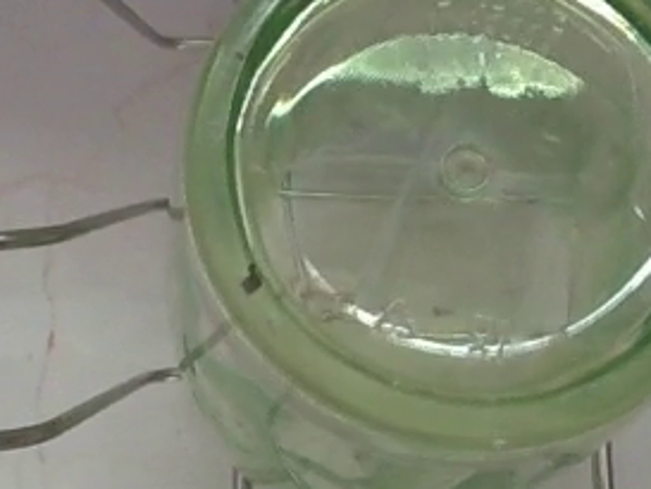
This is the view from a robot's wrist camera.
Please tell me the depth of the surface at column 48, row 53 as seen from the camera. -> ~206 millimeters
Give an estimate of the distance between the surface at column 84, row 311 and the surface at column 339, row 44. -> ~114 millimeters
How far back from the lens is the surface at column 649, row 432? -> ~184 millimeters
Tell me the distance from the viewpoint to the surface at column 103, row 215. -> ~196 millimeters
